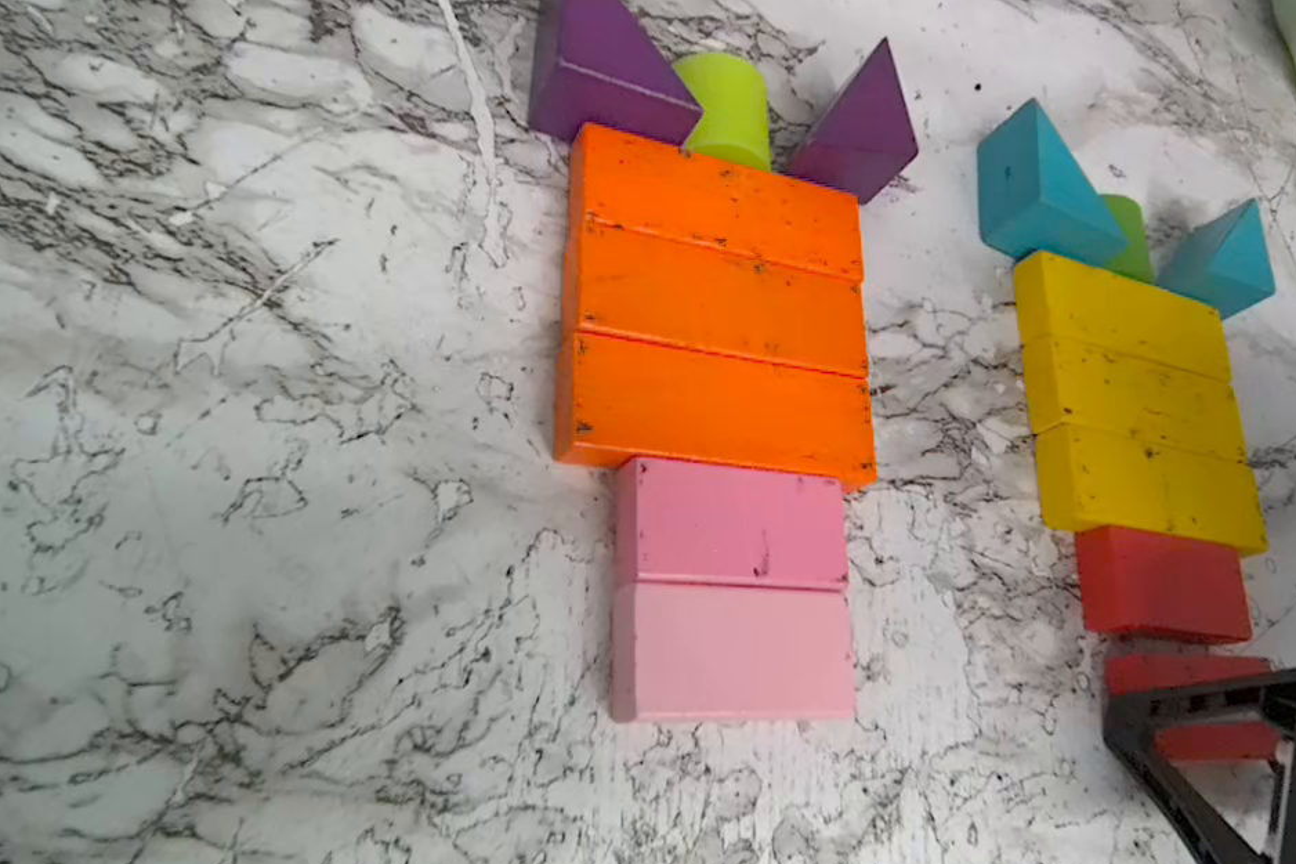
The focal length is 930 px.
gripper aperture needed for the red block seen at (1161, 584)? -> 0.031 meters
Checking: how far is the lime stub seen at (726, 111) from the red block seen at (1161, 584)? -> 0.191 meters
